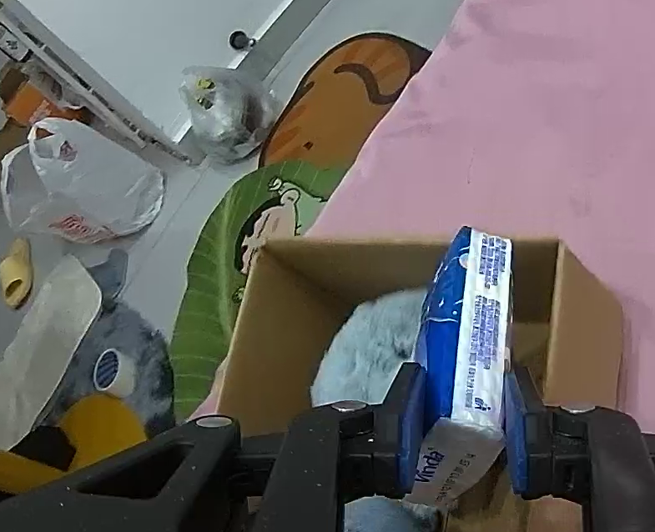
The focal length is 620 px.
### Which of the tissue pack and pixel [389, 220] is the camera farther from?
pixel [389, 220]

